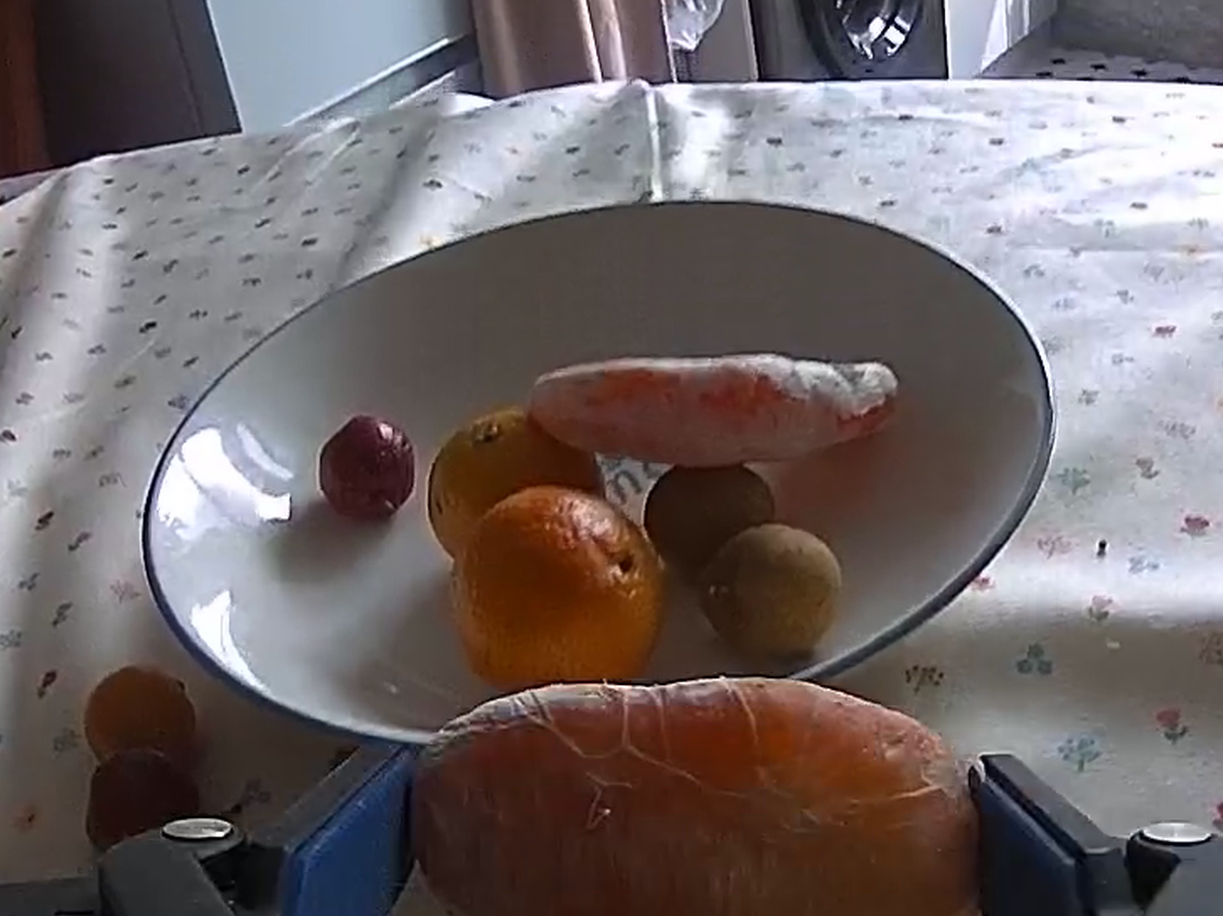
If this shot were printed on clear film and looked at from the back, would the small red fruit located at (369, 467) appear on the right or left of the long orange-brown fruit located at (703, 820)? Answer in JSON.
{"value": "right"}
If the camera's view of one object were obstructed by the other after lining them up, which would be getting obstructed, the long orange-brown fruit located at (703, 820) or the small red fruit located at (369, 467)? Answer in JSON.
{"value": "the small red fruit"}
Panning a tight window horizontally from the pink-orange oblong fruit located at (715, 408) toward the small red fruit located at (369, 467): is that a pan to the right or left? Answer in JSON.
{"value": "left"}
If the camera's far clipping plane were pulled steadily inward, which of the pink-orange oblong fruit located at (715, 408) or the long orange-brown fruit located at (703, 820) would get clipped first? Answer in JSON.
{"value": "the pink-orange oblong fruit"}
